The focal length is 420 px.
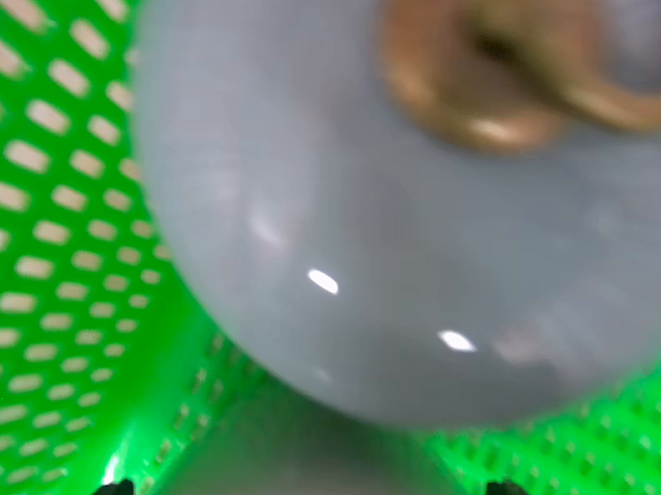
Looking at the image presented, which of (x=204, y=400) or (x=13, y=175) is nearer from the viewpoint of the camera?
(x=13, y=175)

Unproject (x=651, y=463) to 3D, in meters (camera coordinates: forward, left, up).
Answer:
(0.133, -0.099, -0.063)

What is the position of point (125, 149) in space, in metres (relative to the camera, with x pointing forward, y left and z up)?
(0.088, 0.044, 0.020)

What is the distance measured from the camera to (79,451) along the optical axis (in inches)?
4.55

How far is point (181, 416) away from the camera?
4.95 inches

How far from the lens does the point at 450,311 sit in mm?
44

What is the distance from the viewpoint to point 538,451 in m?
0.131

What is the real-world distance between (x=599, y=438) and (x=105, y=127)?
0.158 metres

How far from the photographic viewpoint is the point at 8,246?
0.071m

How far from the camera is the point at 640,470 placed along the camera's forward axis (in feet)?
0.435

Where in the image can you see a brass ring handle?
(477, 89)

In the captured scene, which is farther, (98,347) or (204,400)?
(204,400)

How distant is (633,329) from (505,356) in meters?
0.015

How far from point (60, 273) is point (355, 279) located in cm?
7.3

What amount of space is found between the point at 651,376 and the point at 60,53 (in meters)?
0.173

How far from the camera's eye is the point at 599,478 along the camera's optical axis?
5.19 inches

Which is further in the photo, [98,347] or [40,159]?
[98,347]

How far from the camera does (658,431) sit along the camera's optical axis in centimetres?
13.4
